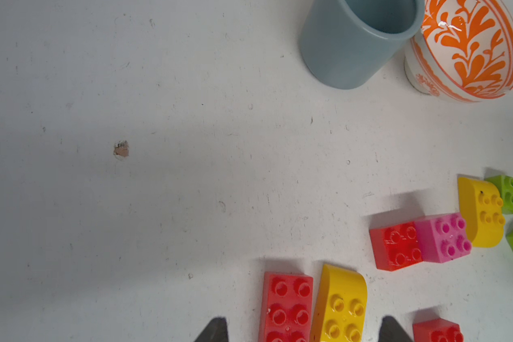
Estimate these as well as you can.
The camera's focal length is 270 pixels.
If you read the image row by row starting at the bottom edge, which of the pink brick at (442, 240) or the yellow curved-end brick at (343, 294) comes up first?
the yellow curved-end brick
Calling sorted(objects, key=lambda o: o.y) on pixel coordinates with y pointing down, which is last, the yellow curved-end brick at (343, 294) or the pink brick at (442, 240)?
the yellow curved-end brick
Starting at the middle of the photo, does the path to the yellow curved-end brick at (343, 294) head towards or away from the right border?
towards
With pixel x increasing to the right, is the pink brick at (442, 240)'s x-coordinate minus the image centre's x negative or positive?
positive
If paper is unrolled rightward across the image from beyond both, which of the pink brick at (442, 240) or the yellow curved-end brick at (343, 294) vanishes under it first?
the yellow curved-end brick
